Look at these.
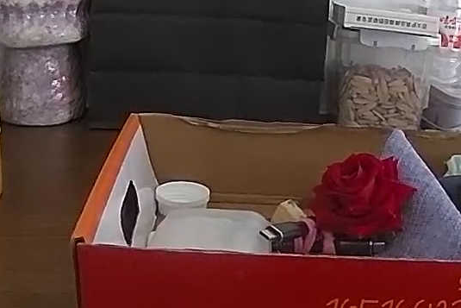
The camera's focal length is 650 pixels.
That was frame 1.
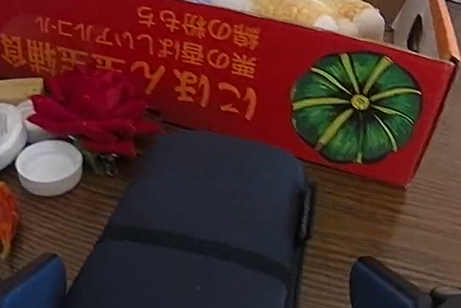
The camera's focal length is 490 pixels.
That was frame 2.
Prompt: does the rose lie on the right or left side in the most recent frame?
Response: Left

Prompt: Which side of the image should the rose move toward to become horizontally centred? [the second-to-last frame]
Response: Left

